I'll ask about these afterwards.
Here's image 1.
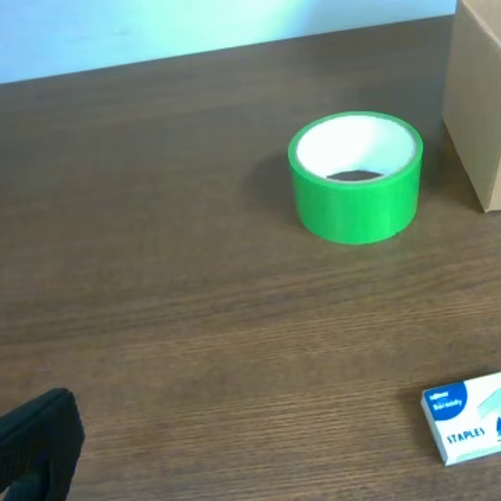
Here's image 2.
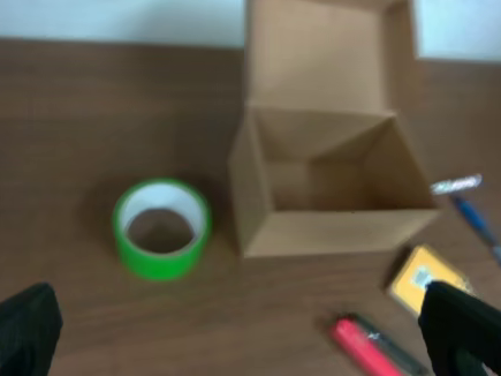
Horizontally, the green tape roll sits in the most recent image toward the left.
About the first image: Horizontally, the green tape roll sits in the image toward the right.
